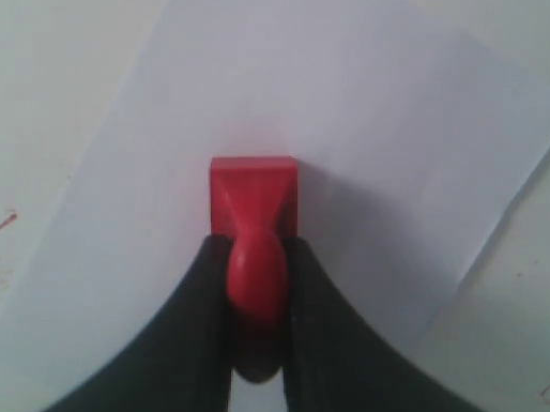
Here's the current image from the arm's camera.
Checking the spot at pixel column 424, row 219 against the red stamp seen at column 251, row 186, the one with less depth is the red stamp seen at column 251, row 186.
Checking the spot at pixel column 200, row 365 against the spot at pixel column 345, row 37, the one with less depth is the spot at pixel column 200, row 365.
The scene depth at the white paper seen at column 340, row 91 is 0.129 m.
The spot at pixel column 531, row 189 sits 0.136 m from the camera.
The scene depth at the spot at pixel column 292, row 8 is 0.125 m.
Measured from the camera, the spot at pixel column 239, row 139 is 0.132 m away.
